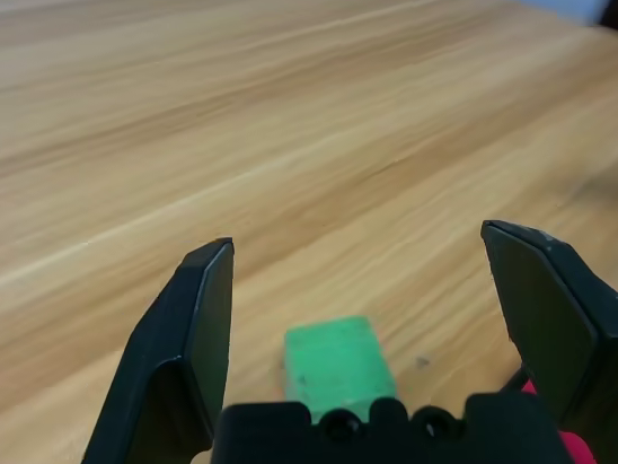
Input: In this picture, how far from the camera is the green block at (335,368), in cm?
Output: 18.7
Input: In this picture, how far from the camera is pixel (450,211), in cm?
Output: 31.5
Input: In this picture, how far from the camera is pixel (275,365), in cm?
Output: 22.8
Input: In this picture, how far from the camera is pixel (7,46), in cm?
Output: 47.3
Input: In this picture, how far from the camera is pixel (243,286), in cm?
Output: 26.2
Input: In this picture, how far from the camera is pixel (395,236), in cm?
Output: 29.6
